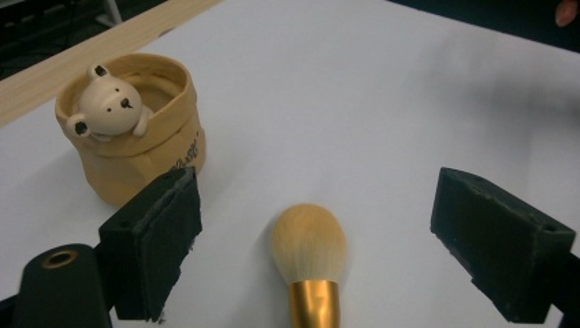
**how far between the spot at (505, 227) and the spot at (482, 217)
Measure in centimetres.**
I get 0.7 centimetres.

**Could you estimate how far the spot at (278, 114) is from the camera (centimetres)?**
Roughly 28.8 centimetres.

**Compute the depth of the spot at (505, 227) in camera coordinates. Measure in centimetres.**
It's about 7.0 centimetres away.

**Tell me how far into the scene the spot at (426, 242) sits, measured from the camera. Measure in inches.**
Estimated at 8.5 inches.

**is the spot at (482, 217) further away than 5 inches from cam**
no

